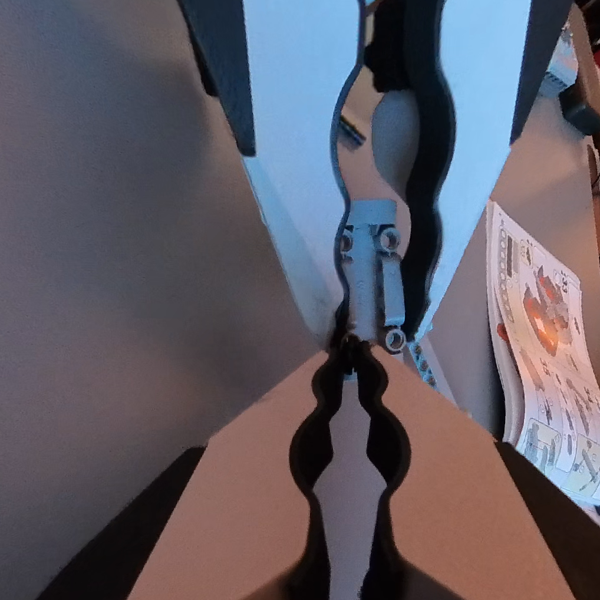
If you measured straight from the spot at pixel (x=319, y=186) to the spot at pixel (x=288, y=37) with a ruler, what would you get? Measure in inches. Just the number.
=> 1.2
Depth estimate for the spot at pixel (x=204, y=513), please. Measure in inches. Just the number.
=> 3.0
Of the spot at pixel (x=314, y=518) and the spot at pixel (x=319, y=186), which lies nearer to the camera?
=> spot at pixel (x=314, y=518)
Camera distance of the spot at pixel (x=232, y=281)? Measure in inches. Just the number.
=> 7.2
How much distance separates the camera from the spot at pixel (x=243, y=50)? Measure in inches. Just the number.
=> 4.5
